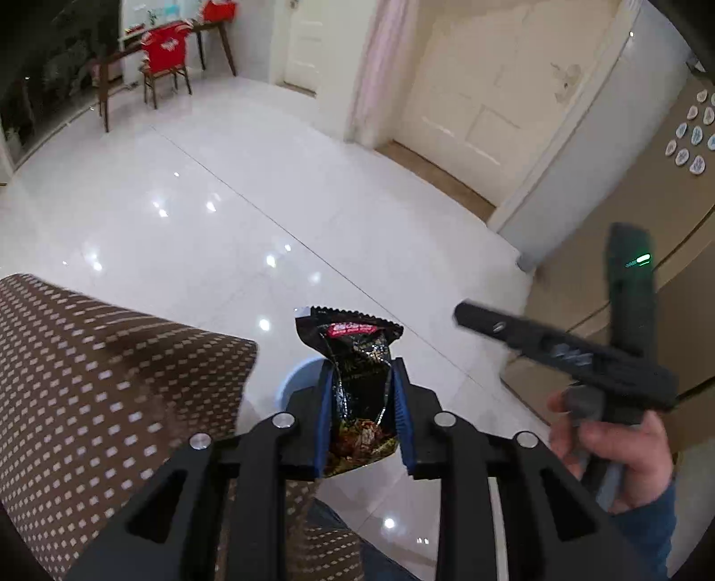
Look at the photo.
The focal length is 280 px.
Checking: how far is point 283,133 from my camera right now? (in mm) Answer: Around 1494 millimetres
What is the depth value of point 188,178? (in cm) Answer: Around 115.0 centimetres
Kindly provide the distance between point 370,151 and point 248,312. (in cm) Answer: Around 125.7 centimetres
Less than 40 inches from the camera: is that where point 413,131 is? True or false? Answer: False
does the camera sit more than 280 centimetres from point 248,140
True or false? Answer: False
